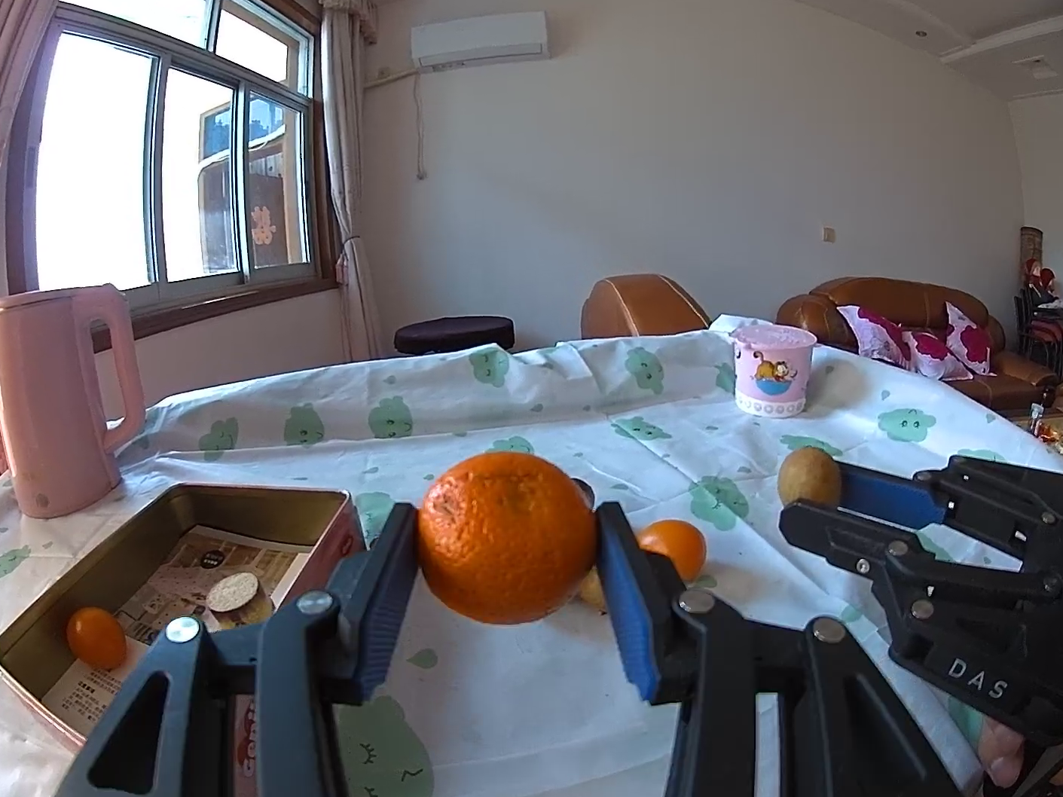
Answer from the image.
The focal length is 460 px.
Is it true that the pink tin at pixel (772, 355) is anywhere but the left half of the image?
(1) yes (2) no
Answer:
1
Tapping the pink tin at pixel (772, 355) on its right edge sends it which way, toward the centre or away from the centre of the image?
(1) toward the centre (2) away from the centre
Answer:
1
